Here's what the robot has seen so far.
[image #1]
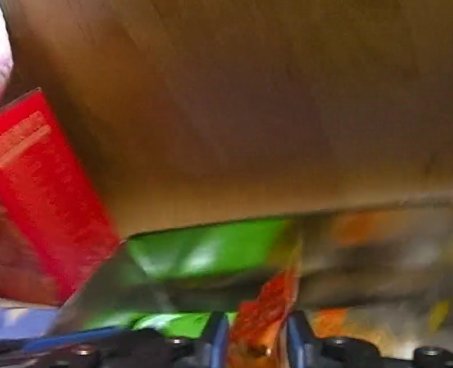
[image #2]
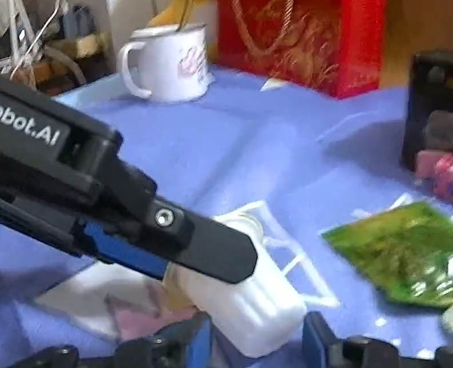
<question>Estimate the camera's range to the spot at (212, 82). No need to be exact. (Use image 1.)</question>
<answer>About 34 centimetres.</answer>
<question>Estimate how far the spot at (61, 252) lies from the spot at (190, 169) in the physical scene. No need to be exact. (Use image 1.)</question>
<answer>About 15 centimetres, straight-line.</answer>
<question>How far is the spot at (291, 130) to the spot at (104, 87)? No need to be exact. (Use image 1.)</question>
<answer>Approximately 18 centimetres.</answer>
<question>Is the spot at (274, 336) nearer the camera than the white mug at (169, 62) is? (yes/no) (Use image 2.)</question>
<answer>yes</answer>
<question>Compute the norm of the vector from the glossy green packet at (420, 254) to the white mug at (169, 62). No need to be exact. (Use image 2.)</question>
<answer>36 centimetres or so.</answer>
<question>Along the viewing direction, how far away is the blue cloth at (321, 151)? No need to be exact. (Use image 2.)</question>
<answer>Estimated at 31 centimetres.</answer>
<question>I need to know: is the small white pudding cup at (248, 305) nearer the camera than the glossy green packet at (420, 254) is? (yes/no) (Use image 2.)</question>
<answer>yes</answer>
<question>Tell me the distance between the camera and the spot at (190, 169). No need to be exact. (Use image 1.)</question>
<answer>Close to 40 centimetres.</answer>
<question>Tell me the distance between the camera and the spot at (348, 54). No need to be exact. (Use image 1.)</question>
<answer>Roughly 28 centimetres.</answer>
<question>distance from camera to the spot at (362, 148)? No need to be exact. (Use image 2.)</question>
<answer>Looks like 31 centimetres.</answer>
